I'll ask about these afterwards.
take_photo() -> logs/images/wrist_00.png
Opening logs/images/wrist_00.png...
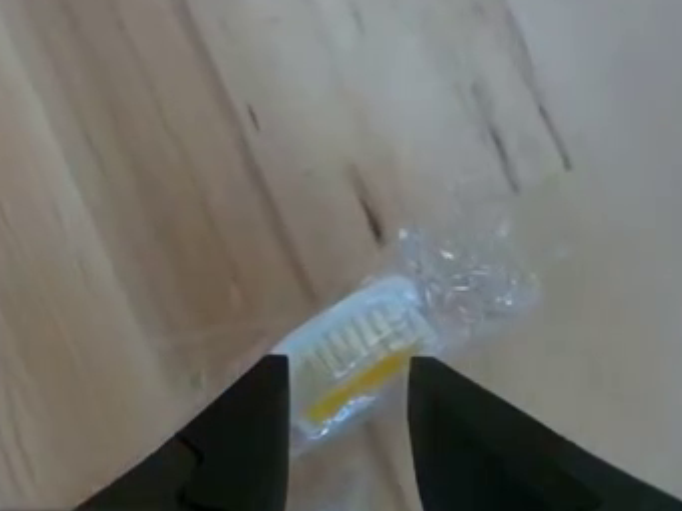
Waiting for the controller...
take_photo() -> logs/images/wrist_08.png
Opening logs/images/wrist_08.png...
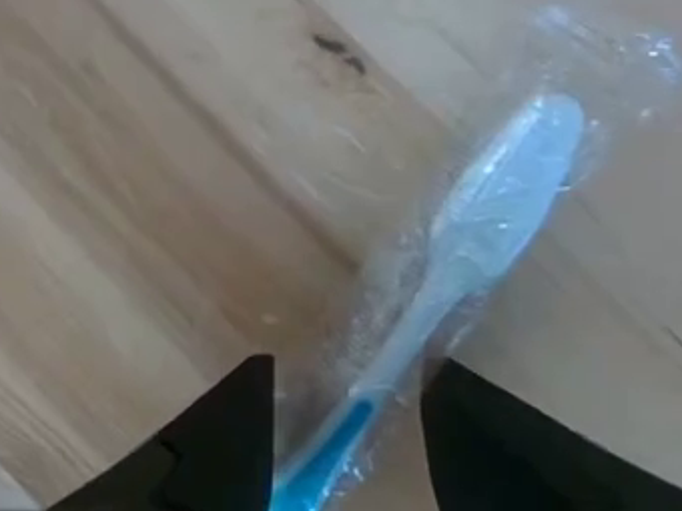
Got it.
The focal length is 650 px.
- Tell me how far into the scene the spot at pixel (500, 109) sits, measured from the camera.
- around 0.112 metres
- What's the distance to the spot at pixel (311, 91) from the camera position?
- around 0.113 metres
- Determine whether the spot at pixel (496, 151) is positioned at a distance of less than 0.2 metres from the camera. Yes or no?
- yes
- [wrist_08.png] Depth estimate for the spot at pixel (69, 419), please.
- around 0.120 metres
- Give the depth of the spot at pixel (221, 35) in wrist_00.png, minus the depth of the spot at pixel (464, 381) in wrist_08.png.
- 0.028 metres
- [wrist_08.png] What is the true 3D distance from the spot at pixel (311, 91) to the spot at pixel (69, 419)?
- around 0.077 metres
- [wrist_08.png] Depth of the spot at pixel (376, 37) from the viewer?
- around 0.112 metres
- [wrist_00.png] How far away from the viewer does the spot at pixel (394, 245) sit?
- around 0.125 metres
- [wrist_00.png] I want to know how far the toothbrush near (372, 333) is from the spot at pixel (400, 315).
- around 0.006 metres
